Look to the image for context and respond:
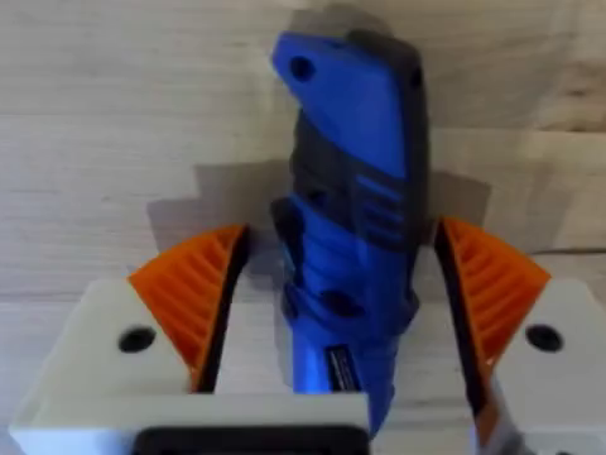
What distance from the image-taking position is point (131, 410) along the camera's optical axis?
0.111 meters

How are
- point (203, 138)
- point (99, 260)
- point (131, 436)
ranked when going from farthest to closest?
point (99, 260), point (203, 138), point (131, 436)

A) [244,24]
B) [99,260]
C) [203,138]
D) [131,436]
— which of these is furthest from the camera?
[99,260]

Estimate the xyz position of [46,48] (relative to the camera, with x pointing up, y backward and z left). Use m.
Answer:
(0.059, -0.156, 0.084)

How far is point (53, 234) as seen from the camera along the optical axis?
197mm

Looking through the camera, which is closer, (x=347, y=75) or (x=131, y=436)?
(x=131, y=436)

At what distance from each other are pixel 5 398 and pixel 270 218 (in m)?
0.181

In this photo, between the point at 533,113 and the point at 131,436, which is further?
the point at 533,113

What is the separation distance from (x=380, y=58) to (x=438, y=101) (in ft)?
0.102

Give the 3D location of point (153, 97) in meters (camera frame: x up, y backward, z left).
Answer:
(0.046, -0.165, 0.052)

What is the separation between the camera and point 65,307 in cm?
21.9

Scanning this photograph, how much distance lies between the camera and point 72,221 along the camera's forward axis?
193 mm

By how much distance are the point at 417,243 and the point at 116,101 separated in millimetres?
123

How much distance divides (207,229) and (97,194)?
0.145 ft

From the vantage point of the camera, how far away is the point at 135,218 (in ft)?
0.634

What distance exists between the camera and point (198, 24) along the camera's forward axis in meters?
0.152

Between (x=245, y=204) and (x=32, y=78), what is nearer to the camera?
(x=32, y=78)

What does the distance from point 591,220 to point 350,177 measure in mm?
117

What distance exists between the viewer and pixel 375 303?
0.187 meters

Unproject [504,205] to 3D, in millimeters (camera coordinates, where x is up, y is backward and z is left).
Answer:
(10, -194, -86)

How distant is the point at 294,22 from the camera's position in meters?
0.152

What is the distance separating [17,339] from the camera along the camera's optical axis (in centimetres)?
23.0

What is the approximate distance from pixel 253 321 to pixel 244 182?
0.252ft
